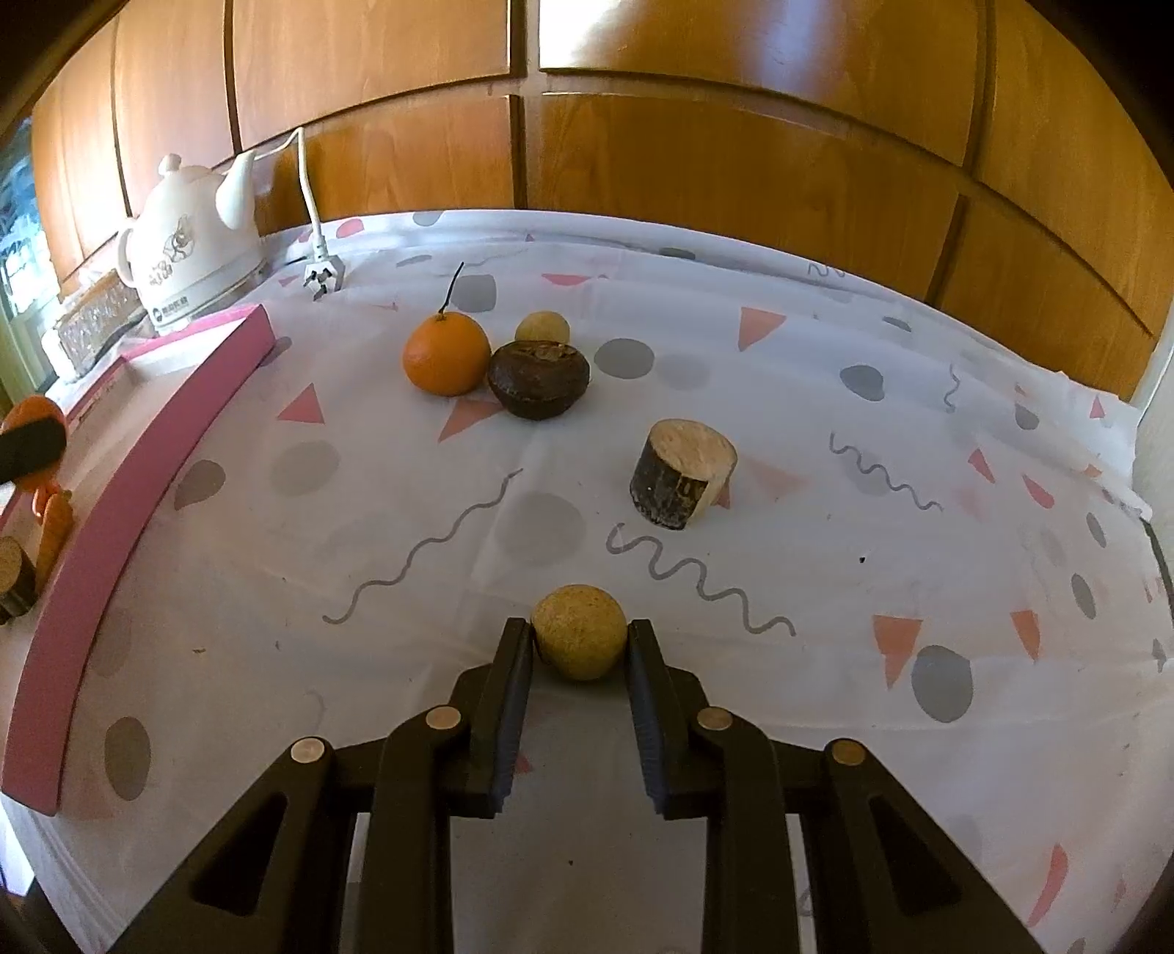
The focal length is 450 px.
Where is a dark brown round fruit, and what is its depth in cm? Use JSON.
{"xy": [536, 379], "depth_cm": 17.7}
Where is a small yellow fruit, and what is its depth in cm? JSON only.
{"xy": [580, 627], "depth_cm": 10.9}
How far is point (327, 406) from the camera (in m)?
0.187
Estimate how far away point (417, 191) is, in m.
0.337
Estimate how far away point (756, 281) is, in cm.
29.0
